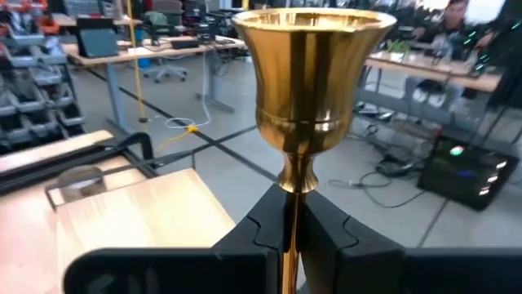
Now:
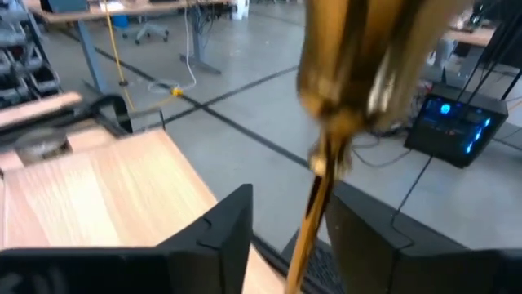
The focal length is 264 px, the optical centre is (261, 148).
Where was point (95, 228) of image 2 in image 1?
hidden
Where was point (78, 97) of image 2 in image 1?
[109, 135]
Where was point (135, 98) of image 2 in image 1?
[153, 133]
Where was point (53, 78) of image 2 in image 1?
[80, 115]
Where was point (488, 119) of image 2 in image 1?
[503, 162]
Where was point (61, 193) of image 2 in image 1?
[105, 226]
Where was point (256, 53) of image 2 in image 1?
hidden
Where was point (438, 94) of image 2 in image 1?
[448, 136]
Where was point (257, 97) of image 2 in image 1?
hidden
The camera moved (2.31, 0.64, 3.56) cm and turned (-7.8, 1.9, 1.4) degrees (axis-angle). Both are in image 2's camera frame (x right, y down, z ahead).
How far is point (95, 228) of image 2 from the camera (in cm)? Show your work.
Match in image 1: hidden, so can't triangulate
Depth by eye: about 26.4 cm
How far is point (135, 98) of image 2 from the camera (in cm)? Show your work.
Match in image 1: (153, 133)
Lens distortion: small
Without the rotation = (153, 133) rotated by (7.8, -1.9, -1.4) degrees = (140, 99)
Disparity in x = 140 - 135 = 5 px, too small to triangulate
Depth by eye: about 245.4 cm
